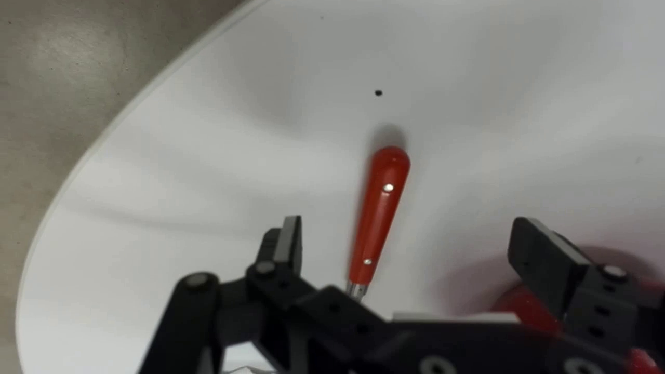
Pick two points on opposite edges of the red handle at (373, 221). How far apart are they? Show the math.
True span ≈ 1.7 cm
Endpoints: (357, 216), (390, 227)
Span in the image = √((390 − 357)² + (227 − 216)²) = 35 px
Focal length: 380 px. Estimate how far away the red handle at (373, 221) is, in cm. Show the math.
Distance = focal length × true span ÷ span in the image = 380 × 1.7 ÷ 35 = 18.5 cm
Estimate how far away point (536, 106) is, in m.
0.162
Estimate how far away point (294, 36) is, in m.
0.143
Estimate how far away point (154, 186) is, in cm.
18.2
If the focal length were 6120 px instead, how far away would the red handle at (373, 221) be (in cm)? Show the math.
Distance = focal length × true span ÷ span in the image = 6120 × 1.7 ÷ 35 = 297.3 cm
